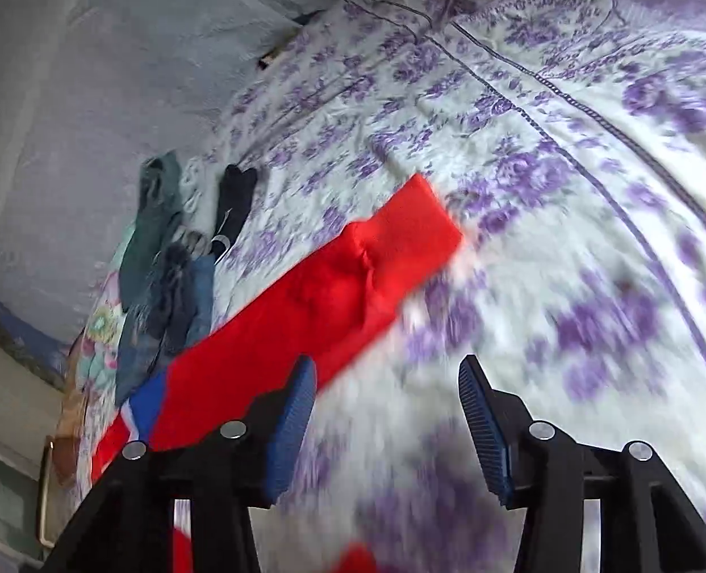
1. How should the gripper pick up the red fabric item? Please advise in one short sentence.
It should pinch a raised fold of the red fabric gently, taking care not to catch the bedding beneath it.
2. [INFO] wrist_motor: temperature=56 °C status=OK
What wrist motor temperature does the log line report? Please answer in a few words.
56 °C
3. How far back from the lens is the spot at (329,286)? [cm]
~22.1 centimetres
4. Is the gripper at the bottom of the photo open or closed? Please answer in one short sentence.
The gripper is open.
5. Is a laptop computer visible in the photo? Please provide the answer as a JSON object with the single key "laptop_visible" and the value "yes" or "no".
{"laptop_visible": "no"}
